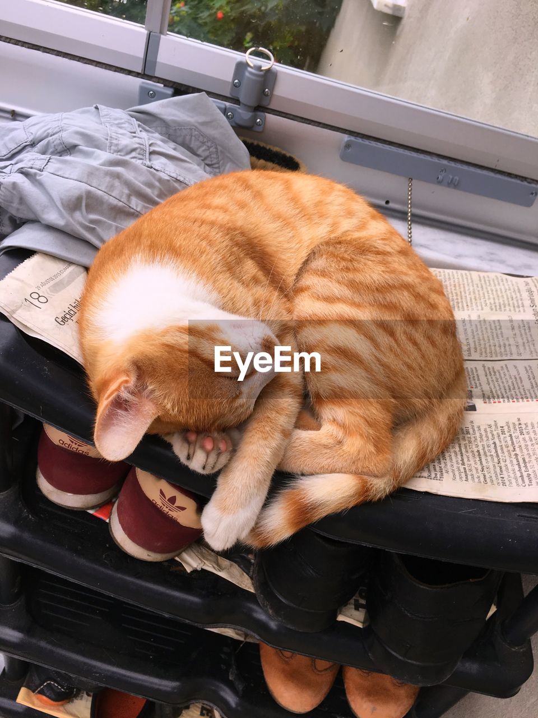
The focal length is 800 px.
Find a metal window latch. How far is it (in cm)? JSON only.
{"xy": [250, 90], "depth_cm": 89.1}
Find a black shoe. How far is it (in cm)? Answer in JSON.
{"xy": [425, 615], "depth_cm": 62.3}
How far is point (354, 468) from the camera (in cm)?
61.6
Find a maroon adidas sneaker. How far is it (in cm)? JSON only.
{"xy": [153, 518], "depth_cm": 65.7}
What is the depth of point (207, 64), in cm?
89.6
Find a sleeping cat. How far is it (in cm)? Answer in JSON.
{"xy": [261, 305], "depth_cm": 68.2}
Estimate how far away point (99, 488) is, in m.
0.689
